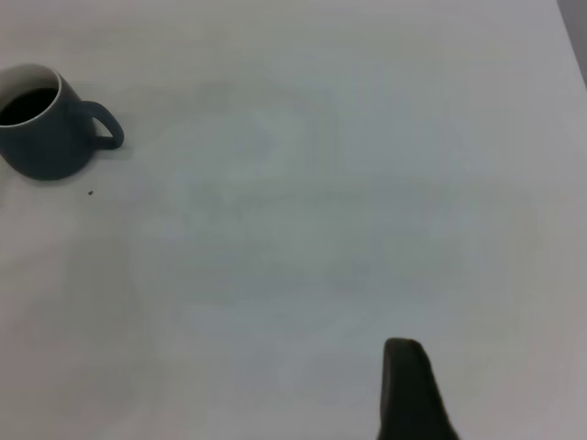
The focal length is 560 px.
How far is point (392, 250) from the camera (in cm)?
46.5
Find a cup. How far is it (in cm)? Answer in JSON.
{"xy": [41, 128], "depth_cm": 45.8}
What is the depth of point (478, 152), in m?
0.510
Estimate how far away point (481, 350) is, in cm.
42.3
